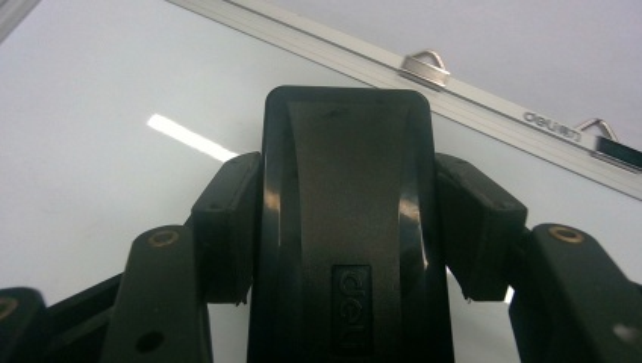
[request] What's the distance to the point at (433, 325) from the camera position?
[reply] About 7.5 centimetres from the camera.
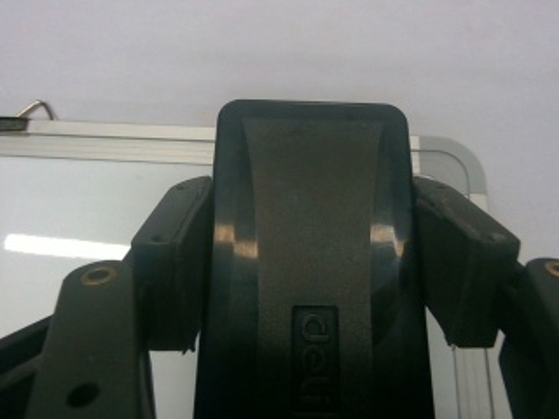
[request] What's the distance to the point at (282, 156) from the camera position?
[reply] About 9.3 centimetres from the camera.
